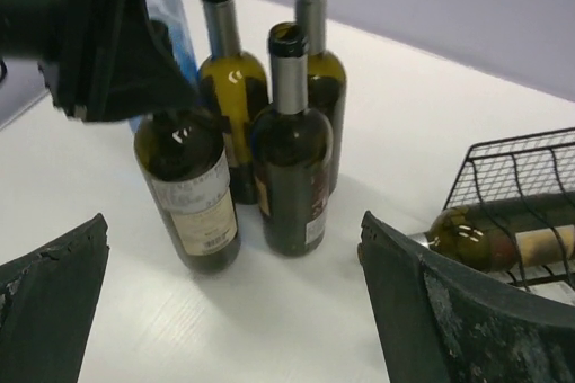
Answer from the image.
- How far sideways must you move the gripper to be aligned with the green wine bottle at 327,73? Answer in a sentence.
- The side offset from the fingertips to the green wine bottle at 327,73 works out to 7.9 cm right.
- How far must I push the gripper forward so the fingertips line up with the green wine bottle at 327,73? Answer in a sentence.
- Measured along the approach axis, the fingertips are short of the green wine bottle at 327,73 by 25.5 cm.
